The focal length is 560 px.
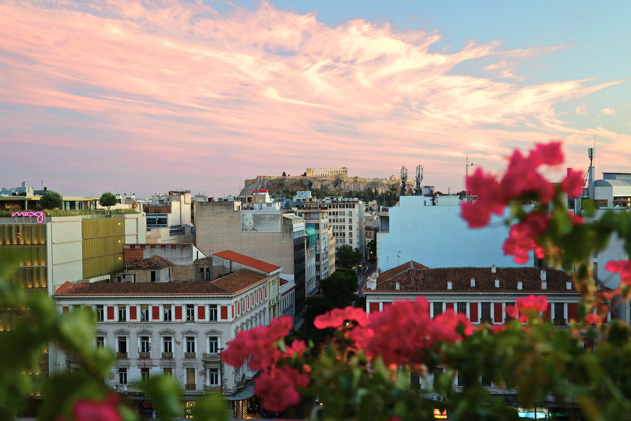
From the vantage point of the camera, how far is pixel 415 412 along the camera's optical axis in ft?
7.51

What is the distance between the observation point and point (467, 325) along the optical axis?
10.2 ft

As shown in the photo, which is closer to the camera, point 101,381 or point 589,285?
point 101,381

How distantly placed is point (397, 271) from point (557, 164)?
2987 cm

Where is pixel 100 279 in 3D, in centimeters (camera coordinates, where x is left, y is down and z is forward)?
(1314, 420, 3462)

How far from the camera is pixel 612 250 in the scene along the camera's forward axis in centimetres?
2468

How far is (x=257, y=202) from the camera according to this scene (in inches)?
2327

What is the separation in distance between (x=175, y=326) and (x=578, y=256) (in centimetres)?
2844

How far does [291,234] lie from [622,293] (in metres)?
43.4

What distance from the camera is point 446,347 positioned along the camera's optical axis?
2.50m

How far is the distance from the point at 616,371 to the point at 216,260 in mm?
36411

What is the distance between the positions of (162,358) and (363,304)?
1679cm

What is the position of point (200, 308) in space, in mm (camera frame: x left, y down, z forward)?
(5873, 5008, 28758)

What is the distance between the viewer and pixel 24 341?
63.2 inches

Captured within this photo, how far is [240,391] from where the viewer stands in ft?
94.8

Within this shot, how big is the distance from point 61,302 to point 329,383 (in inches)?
1190

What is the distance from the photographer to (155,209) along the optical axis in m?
58.8

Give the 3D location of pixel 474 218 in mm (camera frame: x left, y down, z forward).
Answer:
(-592, 32, 2093)

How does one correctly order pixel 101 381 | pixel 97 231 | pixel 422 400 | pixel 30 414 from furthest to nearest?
1. pixel 97 231
2. pixel 30 414
3. pixel 422 400
4. pixel 101 381

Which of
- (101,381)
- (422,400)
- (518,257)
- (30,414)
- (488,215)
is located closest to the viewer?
(101,381)

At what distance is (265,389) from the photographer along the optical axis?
2.80m

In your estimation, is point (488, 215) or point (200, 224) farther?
point (200, 224)

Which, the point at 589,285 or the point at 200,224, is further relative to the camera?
the point at 200,224
